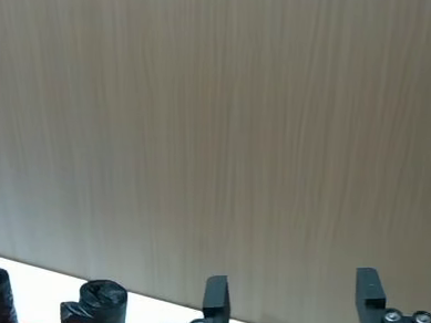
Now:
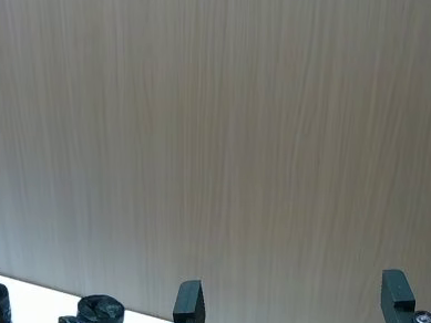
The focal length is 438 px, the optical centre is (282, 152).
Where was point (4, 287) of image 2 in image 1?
[5, 271]
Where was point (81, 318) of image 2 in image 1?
[83, 303]
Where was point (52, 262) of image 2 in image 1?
[56, 246]
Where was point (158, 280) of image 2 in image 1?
[163, 263]
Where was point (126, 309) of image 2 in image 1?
[130, 292]
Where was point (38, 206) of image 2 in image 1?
[39, 189]
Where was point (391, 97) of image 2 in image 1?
[403, 73]
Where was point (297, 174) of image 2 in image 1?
[304, 154]
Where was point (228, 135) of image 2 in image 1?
[232, 114]
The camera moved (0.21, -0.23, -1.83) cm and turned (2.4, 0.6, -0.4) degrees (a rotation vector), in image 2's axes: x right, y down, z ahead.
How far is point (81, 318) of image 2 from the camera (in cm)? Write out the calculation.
Match in image 1: (83, 303)
Lens distortion: small
Corrected for the turn = (83, 303) rotated by (-2.4, -0.6, 0.4) degrees = (73, 323)
Disparity in x = 73 - 81 = -8 px, too small to triangulate
Depth by eye: about 38.7 cm
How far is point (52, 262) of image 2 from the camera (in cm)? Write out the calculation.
Match in image 1: (56, 246)
Lens distortion: small
Corrected for the turn = (56, 246) rotated by (-2.4, -0.6, 0.4) degrees = (47, 264)
Disparity in x = 47 - 52 = -5 px, too small to triangulate
Depth by eye: about 64.4 cm
